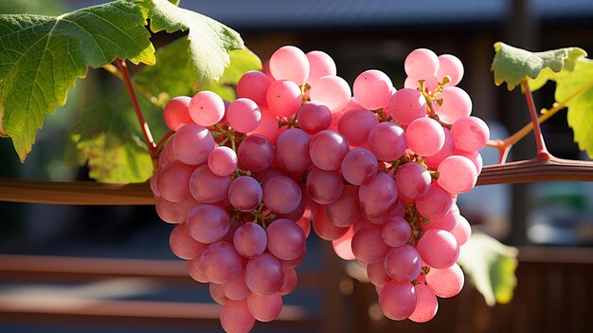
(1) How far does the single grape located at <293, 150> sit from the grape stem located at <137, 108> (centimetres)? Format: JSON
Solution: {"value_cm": 10.3}
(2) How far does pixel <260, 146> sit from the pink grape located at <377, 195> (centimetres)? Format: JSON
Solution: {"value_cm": 5.7}
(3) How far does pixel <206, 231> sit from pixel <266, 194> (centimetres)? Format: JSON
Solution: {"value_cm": 3.2}
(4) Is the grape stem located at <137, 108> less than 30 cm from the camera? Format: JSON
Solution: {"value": false}
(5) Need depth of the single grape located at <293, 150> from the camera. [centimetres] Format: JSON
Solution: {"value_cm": 48.4}
